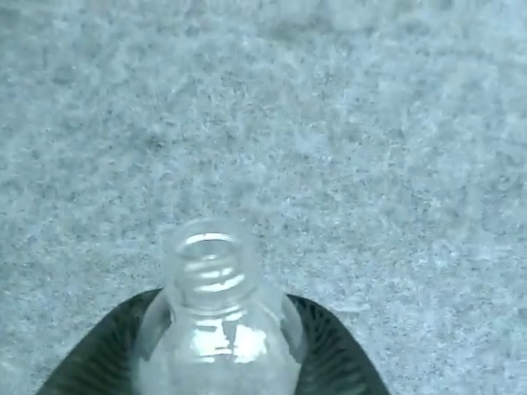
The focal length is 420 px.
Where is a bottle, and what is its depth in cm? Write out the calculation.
Location: (220, 346)
Edge pixels: (138, 332), (303, 332)
Apparent size = 303 - 138 = 165 px
True size ≈ 4.2 cm
Depth = focal length · true size / apparent size = 420 · 4.2 / 165 = 10.7 cm
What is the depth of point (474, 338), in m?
0.197
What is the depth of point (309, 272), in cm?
18.3
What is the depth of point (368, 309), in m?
0.189
